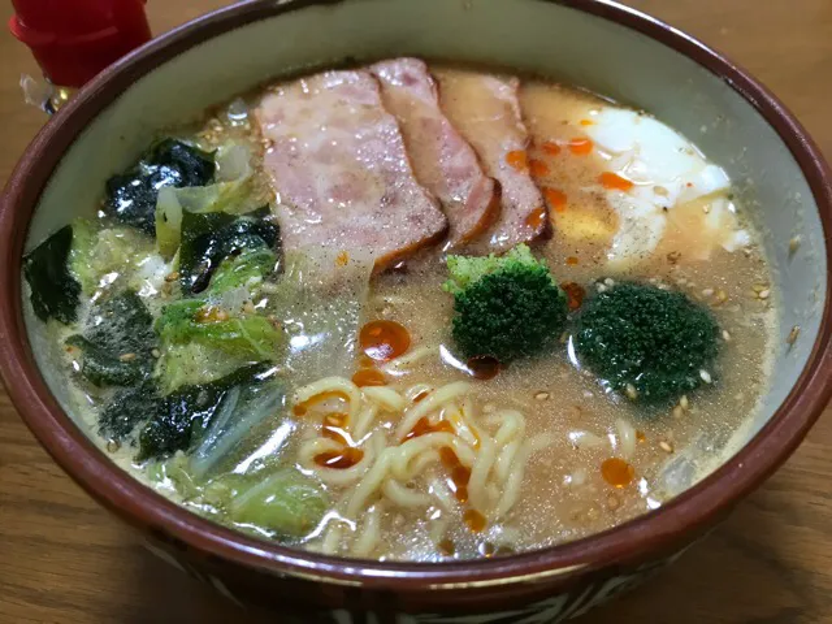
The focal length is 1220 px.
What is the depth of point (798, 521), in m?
0.287
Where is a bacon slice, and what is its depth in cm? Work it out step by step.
Location: (345, 169)
Edges: (285, 86), (404, 255)
Size in pixels = sqrt((404 - 285)^2 + (255 - 86)^2) = 207 px
True size: about 5.6 cm
Distance from the camera = focal length * true size / size in pixels = 1220 * 5.6 / 207 = 33.0 cm
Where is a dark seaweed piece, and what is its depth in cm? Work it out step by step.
Location: (193, 412)
Edges: (137, 458), (268, 363)
Size in pixels = sqrt((268 - 137)^2 + (458 - 363)^2) = 162 px
True size: about 3.7 cm
Distance from the camera = focal length * true size / size in pixels = 1220 * 3.7 / 162 = 27.9 cm
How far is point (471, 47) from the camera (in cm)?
37.0
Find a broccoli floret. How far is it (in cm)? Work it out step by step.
Location: (646, 341)
Edges: (577, 323), (714, 359)
Size in pixels = sqrt((714 - 577)^2 + (359 - 323)^2) = 142 px
True size: about 3.3 cm
Distance from the camera = focal length * true size / size in pixels = 1220 * 3.3 / 142 = 28.4 cm
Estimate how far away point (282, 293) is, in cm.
30.4
